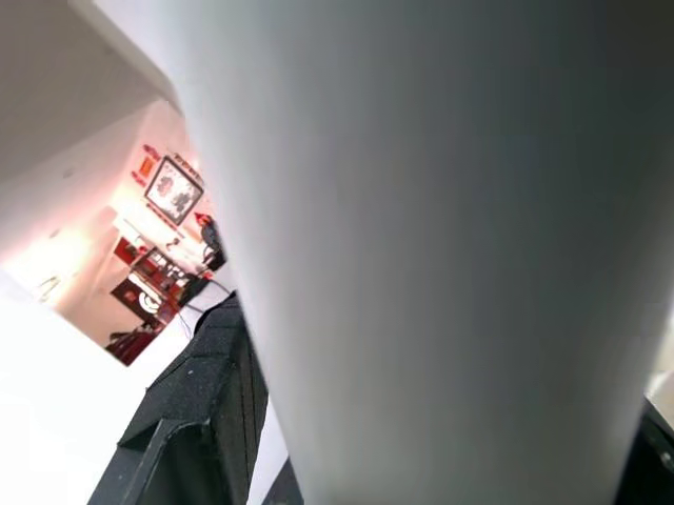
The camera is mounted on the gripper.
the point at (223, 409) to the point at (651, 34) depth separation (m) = 0.024
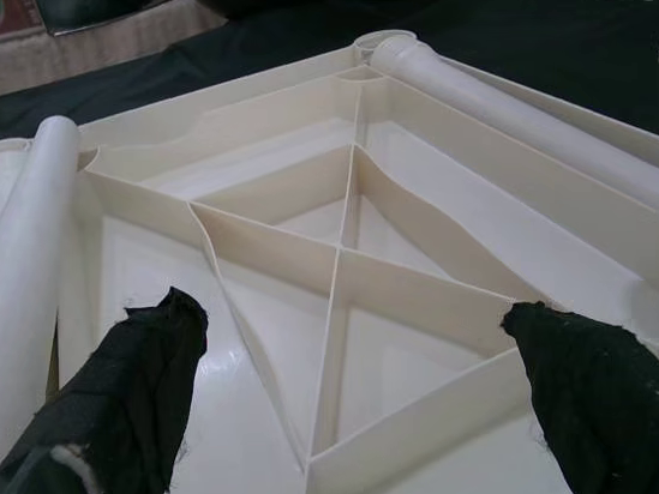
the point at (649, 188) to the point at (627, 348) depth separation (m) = 0.152
